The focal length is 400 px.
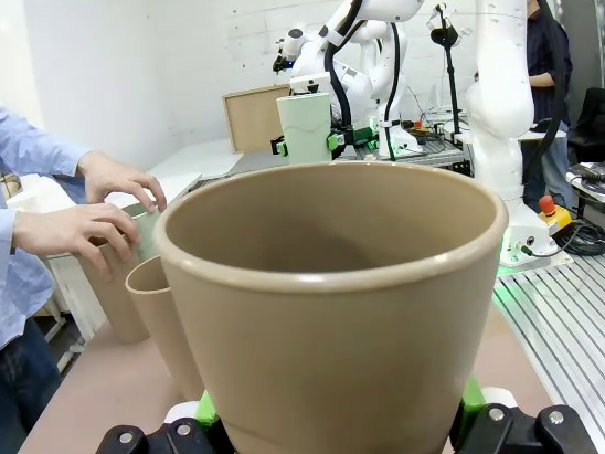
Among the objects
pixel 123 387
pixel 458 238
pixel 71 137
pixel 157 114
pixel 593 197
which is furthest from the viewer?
pixel 157 114

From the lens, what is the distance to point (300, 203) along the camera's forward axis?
0.419 ft

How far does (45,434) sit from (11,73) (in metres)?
1.899

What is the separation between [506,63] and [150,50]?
10.115 feet

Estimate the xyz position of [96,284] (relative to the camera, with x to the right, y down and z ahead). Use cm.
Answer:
(-28.4, 7.7, 50.0)

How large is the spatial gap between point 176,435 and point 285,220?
0.073m

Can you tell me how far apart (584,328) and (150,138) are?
2949mm

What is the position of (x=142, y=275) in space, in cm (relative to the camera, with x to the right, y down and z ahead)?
(-16.6, 5.0, 39.4)

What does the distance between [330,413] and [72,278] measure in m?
2.209

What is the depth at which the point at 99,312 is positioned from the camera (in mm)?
1967

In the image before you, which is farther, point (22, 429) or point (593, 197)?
point (593, 197)

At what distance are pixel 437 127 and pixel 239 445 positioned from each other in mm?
2483

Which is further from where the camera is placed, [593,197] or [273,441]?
[593,197]

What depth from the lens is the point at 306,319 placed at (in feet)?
0.209

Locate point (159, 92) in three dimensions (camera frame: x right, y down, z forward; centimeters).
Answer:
(-119.2, -113.5, 309.3)

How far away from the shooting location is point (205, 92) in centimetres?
332.7

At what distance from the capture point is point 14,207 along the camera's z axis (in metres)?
1.174

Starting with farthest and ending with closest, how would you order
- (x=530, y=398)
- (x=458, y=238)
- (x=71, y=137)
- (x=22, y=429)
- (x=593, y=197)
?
(x=71, y=137) → (x=593, y=197) → (x=22, y=429) → (x=530, y=398) → (x=458, y=238)

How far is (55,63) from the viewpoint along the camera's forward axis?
1715 mm

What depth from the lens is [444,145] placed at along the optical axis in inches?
80.45

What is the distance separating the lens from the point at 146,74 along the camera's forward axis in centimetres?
284.6

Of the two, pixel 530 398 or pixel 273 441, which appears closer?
pixel 273 441

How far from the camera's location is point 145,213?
1.924 feet
